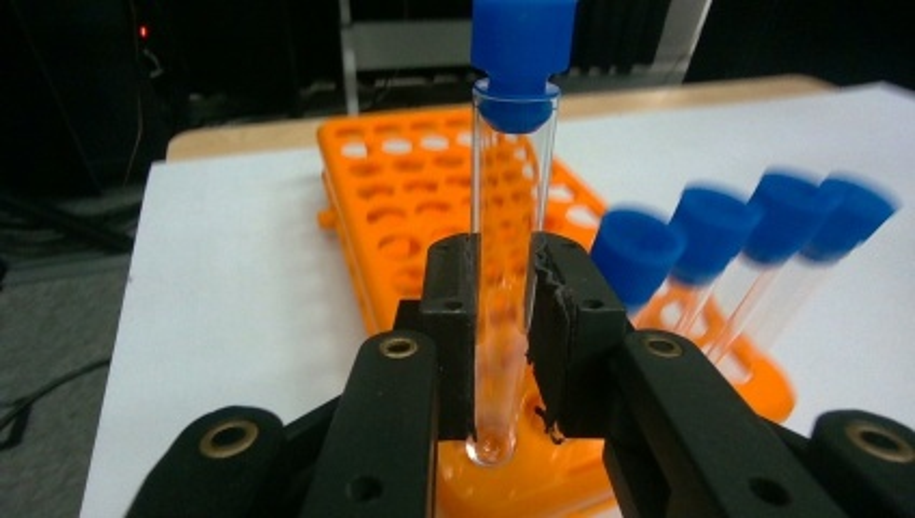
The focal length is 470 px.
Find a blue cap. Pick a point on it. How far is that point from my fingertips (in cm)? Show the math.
Where the fingertips would meet: at (497, 290), depth ≈ 11.4 cm
Blue cap: at (715, 221), depth ≈ 9.5 cm
Ahead = object depth - fingertip depth = 9.5 - 11.4 = -1.9 cm
Right of the fingertips ≈ 4.3 cm
Down from the fingertips ≈ -1.5 cm
Distance = √(ahead² + right² + down²) = √((-1.9)² + 4.3² + (-1.5)²) = 4.9 cm
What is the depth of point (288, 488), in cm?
6.2
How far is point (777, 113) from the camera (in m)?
0.484
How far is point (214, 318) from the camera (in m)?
0.222
